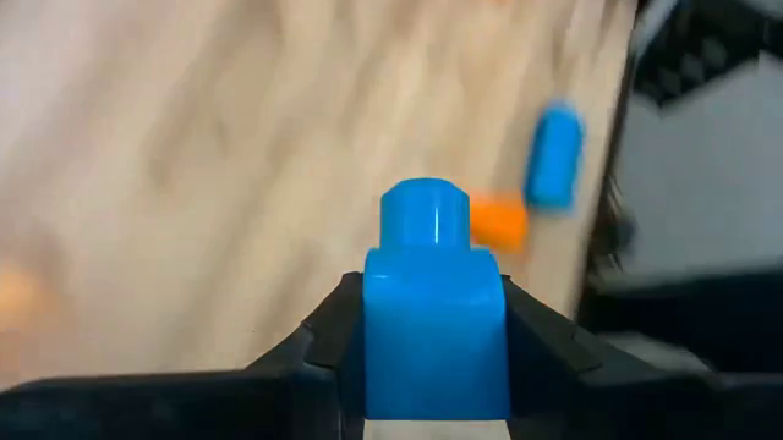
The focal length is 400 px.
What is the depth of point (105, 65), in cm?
41.3
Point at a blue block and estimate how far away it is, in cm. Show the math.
Location: (436, 358)
Opposite edges: (363, 301), (503, 298)
Size in pixels = sqrt((503 - 363)^2 + (301 - 298)^2) = 140 px
Actual size ≈ 3.1 cm
Depth = focal length * actual size / size in pixels = 400 * 3.1 / 140 = 8.9 cm
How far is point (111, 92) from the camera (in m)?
0.408
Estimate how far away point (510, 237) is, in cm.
43.2
